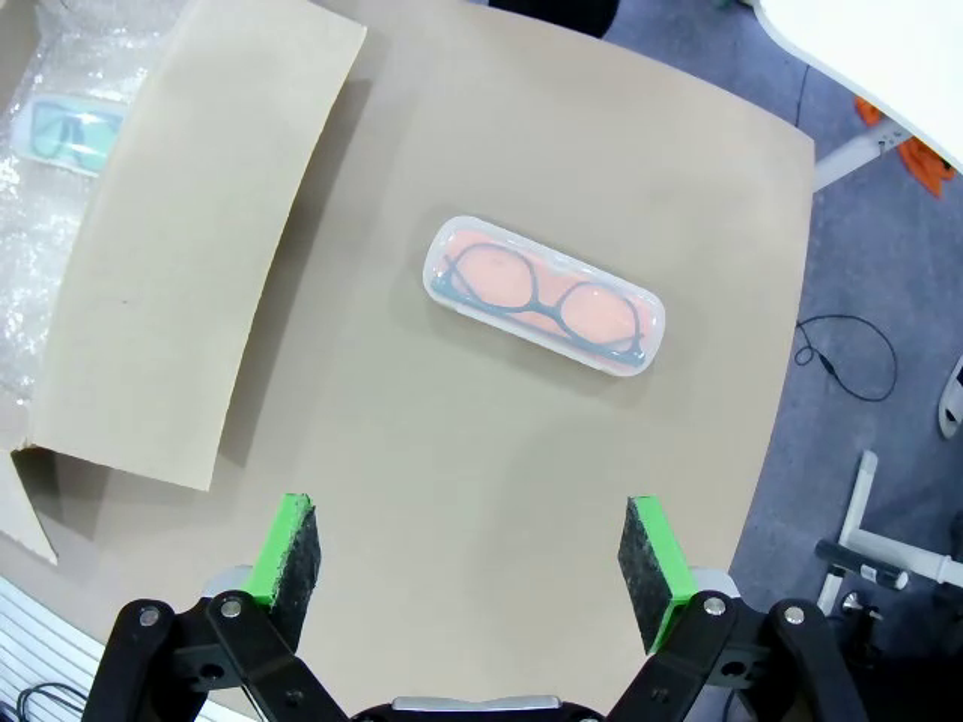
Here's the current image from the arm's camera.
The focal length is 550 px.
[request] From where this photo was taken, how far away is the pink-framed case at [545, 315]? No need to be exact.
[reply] About 36 cm.
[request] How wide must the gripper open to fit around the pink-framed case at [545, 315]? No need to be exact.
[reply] About 6 cm.
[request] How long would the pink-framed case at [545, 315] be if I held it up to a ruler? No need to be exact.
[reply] About 17 cm.
